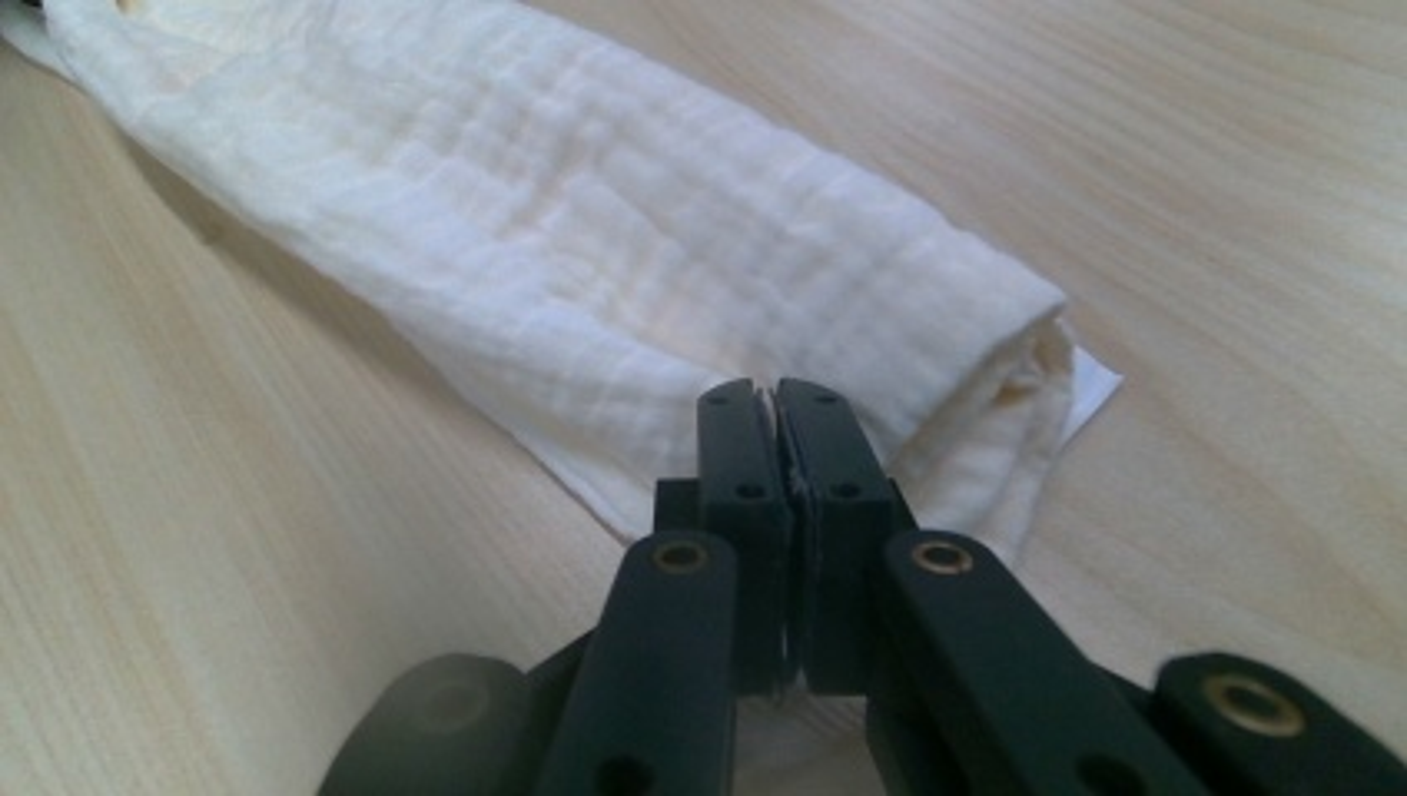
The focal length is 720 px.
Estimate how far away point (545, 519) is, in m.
0.118
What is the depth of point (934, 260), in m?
0.101
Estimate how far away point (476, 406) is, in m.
0.122
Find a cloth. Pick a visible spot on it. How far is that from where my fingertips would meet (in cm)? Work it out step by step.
Where the fingertips would meet: pixel (759, 439), depth ≈ 11.2 cm
Cloth: pixel (549, 213), depth ≈ 13.8 cm
Ahead = object depth − fingertip depth = 13.8 − 11.2 = 2.6 cm
Right of the fingertips ≈ -3.8 cm
Down from the fingertips ≈ -4.2 cm
Straight-line distance = √(ahead² + right² + down²) = √(2.6² + (-3.8)² + (-4.2)²) = 6.2 cm
